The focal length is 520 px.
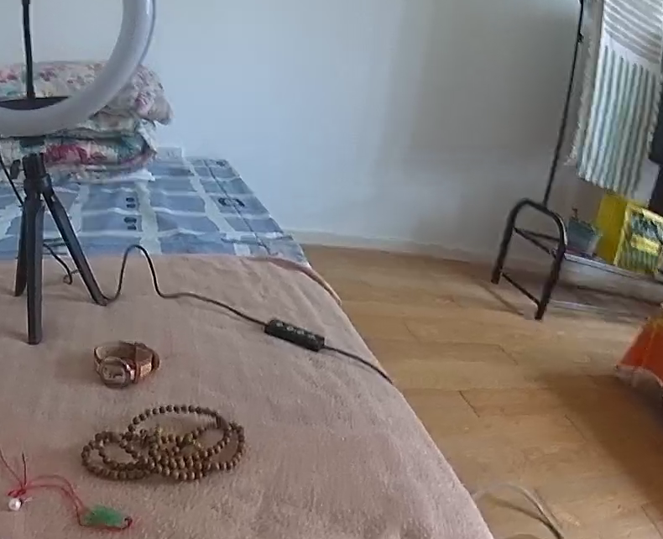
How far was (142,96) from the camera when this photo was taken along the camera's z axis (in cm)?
116.8

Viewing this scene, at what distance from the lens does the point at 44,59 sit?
56.40 inches

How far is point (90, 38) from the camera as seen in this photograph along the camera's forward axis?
57.90 inches

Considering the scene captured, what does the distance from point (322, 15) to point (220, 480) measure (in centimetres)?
174.3

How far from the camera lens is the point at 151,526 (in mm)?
294

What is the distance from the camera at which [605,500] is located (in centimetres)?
92.8

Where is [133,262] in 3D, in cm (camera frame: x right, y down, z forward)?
(-28.2, -1.7, 70.9)

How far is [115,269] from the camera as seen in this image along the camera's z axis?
0.679m

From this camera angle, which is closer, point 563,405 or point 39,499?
point 39,499

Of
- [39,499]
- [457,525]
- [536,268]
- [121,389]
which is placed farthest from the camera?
[536,268]

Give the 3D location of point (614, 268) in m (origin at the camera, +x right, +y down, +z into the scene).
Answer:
(1.208, -0.075, 1.967)

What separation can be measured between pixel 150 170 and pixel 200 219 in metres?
0.516

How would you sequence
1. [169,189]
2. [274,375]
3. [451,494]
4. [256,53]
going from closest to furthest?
[451,494], [274,375], [169,189], [256,53]

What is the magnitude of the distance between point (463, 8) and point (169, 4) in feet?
3.628

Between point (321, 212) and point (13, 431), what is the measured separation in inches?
67.04

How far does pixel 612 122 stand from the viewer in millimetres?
1758

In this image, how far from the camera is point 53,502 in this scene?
0.290 meters

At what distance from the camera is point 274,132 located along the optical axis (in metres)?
1.818

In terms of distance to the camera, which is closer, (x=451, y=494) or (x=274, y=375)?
(x=451, y=494)

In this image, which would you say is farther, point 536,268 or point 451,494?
point 536,268

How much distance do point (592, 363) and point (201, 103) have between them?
1.562 meters

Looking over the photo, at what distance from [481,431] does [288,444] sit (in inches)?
31.33

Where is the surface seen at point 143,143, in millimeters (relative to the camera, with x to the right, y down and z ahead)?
(-459, -338, 1237)
